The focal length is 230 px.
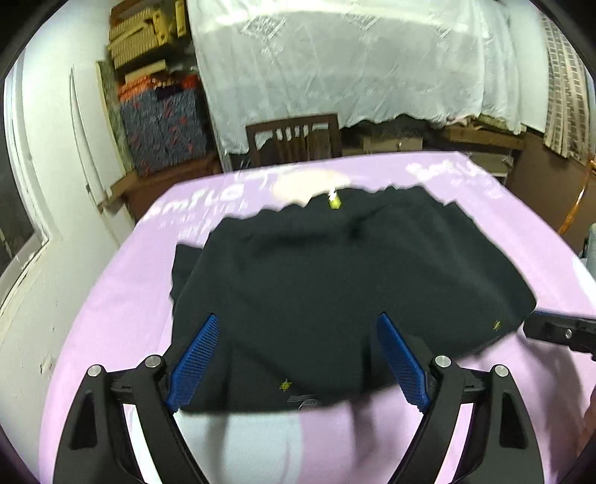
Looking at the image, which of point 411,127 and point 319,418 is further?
point 411,127

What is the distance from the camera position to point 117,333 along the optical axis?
0.660ft

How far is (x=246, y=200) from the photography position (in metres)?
0.408

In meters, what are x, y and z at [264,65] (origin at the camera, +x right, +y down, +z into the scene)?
(-0.146, -0.781, 0.705)

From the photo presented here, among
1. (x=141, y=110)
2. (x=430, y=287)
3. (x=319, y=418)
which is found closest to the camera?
(x=319, y=418)

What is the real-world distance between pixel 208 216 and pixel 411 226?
0.326m

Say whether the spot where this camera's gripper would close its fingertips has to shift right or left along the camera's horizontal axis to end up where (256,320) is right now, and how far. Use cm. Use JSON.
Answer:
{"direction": "left", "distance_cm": 3.4}

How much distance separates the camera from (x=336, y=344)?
0.151m

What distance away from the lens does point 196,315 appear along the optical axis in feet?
0.592

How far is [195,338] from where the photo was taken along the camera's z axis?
83mm

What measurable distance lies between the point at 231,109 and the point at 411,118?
0.870 meters

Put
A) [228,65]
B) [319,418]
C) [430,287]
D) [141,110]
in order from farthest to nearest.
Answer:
1. [141,110]
2. [228,65]
3. [430,287]
4. [319,418]

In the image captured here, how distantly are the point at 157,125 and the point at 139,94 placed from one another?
0.835ft

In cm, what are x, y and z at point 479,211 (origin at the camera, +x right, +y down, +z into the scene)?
(32.8, -7.7, 31.7)

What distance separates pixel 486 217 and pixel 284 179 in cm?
40.6

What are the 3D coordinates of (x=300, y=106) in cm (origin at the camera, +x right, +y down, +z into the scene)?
(0.3, -63.5, 84.2)

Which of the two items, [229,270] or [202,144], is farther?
[202,144]

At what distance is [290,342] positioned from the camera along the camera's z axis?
0.520ft

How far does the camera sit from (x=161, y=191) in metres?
1.026

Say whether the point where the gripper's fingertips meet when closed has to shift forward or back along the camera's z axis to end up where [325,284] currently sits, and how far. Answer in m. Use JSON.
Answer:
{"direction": "forward", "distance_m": 0.055}

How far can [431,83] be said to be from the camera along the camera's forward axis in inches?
29.68

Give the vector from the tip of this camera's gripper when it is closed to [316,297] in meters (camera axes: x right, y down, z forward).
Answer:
(0.014, 0.000, 0.049)

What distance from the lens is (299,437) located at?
0.408ft

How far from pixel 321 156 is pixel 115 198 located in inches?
42.73

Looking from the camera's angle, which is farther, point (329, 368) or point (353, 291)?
point (353, 291)

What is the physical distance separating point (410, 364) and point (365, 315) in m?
0.089

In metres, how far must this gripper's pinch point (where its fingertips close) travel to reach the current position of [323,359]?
0.045
